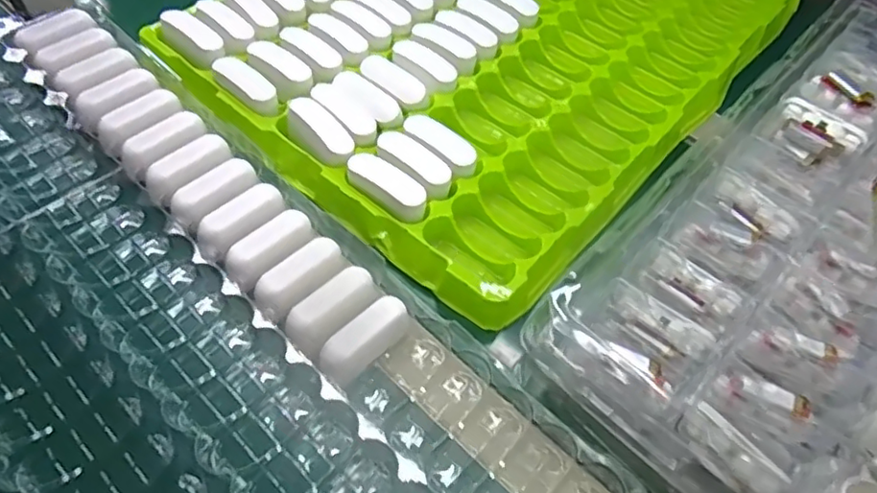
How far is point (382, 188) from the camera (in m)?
0.426
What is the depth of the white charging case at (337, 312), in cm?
38.3
